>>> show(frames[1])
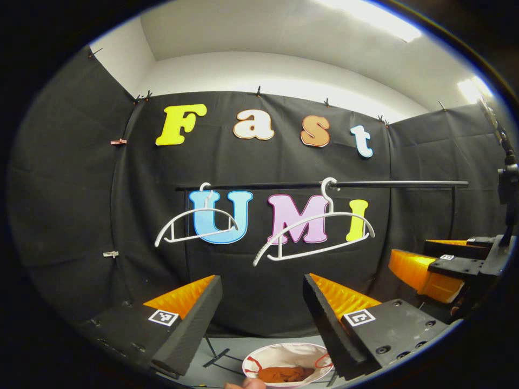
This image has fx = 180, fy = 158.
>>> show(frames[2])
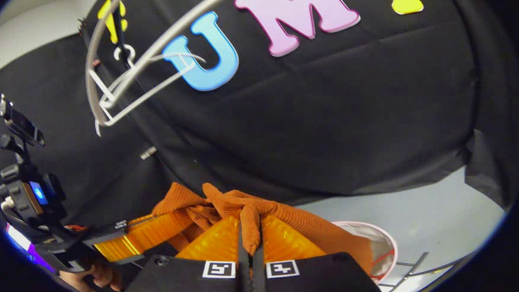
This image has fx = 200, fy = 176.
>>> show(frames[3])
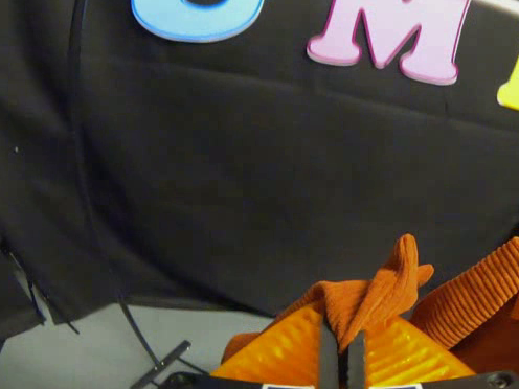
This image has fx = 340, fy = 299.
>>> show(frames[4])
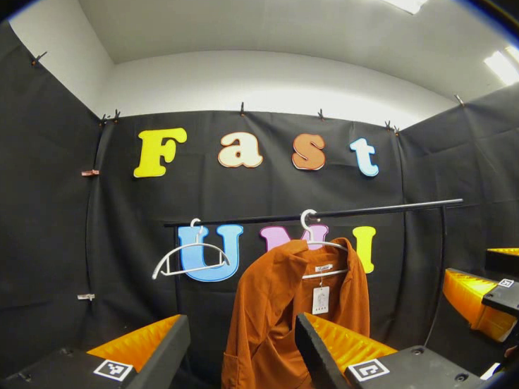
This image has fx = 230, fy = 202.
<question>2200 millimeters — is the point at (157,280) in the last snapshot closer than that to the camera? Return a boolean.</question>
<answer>True</answer>
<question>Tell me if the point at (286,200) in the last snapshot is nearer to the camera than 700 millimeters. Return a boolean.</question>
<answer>False</answer>
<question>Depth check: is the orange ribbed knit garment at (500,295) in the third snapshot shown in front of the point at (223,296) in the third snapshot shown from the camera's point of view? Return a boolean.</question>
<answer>True</answer>
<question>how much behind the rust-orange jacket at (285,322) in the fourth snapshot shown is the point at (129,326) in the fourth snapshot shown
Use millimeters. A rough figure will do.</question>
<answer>320 millimeters.</answer>
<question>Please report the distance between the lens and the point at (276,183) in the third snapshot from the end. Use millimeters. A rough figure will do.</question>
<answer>917 millimeters.</answer>
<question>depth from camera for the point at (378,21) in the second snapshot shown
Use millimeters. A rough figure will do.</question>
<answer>372 millimeters.</answer>
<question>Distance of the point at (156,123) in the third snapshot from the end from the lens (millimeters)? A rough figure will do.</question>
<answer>896 millimeters.</answer>
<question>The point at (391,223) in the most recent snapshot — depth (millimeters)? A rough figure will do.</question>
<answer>1249 millimeters.</answer>
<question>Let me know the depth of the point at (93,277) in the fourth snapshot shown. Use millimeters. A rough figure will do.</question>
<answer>818 millimeters.</answer>
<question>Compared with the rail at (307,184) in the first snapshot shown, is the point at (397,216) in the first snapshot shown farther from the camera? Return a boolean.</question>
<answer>True</answer>
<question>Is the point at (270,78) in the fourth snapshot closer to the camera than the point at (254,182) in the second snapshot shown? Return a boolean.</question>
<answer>False</answer>
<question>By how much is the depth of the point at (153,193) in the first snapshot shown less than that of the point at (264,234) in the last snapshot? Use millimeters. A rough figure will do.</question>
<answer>273 millimeters.</answer>
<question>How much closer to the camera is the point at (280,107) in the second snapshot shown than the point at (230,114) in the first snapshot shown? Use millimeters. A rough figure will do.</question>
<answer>330 millimeters.</answer>
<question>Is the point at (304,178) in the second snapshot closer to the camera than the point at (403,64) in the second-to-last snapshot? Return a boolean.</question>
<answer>False</answer>
